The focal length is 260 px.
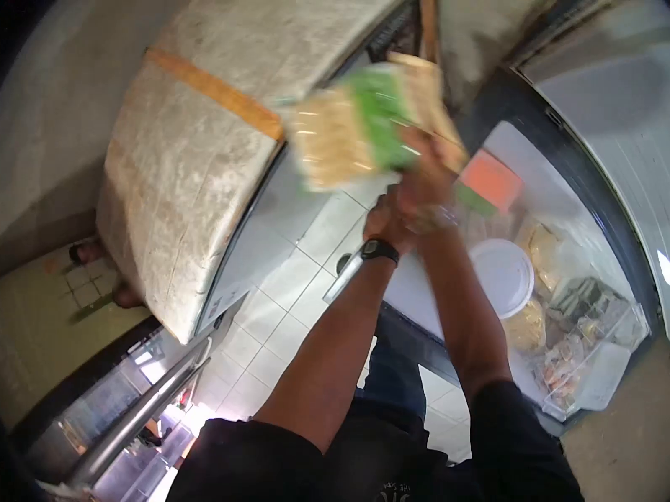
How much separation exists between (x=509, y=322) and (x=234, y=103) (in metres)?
1.048

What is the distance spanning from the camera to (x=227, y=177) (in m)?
0.446

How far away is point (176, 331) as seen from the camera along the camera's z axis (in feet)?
2.118

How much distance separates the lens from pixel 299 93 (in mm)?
375

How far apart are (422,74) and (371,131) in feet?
0.329

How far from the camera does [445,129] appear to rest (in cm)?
26.1

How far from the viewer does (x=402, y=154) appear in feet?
0.936

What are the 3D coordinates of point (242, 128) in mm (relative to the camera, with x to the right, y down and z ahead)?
(-172, -221, 411)

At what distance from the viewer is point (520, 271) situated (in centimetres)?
61.5

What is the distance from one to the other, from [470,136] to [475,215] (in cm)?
48.2

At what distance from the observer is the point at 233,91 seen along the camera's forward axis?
1.283 ft

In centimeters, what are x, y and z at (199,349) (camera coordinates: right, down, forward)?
(-84.5, 59.9, 135.0)

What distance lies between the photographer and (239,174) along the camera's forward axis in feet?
1.437

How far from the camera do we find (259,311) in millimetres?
1544

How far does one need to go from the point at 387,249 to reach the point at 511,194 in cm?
51.3

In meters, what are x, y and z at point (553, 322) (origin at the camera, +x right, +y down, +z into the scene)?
(0.914, 0.305, 0.764)
